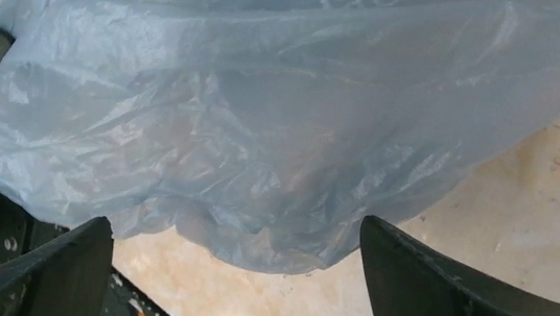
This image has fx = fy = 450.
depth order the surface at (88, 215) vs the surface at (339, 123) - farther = surface at (88, 215)
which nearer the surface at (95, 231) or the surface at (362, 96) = surface at (95, 231)
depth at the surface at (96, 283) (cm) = 12.8
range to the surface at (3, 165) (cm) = 19.0
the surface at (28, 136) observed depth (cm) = 18.0
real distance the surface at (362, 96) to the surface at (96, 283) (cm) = 10.0
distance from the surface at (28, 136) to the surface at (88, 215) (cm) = 4.1
